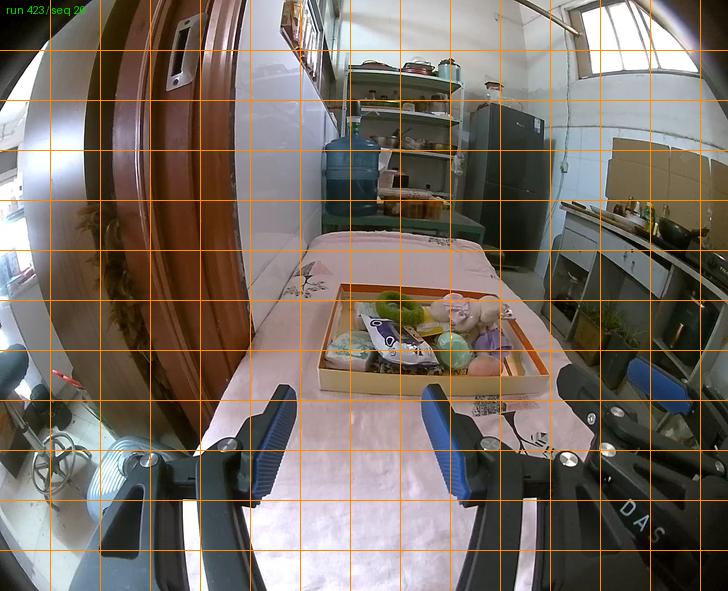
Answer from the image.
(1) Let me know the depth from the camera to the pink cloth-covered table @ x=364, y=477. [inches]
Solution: 8.9
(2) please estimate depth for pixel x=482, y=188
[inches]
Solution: 77.4
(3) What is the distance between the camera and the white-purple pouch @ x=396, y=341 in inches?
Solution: 12.5
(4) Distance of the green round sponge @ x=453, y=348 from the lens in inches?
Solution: 13.4
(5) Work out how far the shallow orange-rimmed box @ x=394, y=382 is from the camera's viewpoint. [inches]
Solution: 12.1
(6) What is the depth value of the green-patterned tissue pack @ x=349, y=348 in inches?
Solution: 13.1
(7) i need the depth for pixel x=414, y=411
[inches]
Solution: 11.7
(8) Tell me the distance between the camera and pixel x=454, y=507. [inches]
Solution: 7.6
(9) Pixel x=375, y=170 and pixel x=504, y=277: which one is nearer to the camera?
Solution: pixel x=375, y=170
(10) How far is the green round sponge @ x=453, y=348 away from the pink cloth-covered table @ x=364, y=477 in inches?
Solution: 7.6
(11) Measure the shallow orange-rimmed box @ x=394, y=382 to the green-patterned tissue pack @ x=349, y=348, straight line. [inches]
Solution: 2.7
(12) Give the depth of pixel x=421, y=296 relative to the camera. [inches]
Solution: 19.6
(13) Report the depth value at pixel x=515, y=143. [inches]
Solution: 67.8
